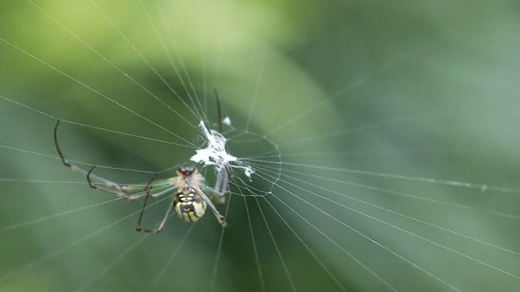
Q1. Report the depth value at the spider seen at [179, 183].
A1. 140 millimeters or so.

